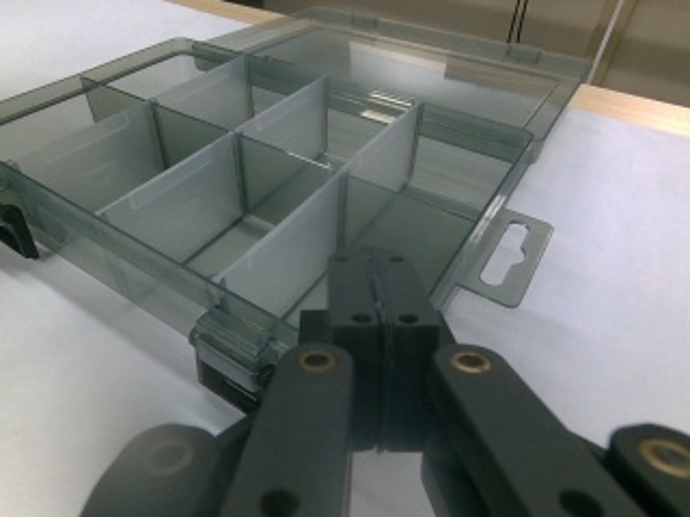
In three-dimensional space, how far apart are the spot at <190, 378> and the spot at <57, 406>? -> 1.5 in
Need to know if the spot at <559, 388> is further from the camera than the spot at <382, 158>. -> no
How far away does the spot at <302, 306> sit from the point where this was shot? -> 6.5 in
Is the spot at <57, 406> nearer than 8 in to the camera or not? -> yes
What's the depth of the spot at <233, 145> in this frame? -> 7.0 in
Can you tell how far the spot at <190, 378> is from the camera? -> 5.7 in
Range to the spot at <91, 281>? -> 6.8 in
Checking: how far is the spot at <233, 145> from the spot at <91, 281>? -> 2.9 in
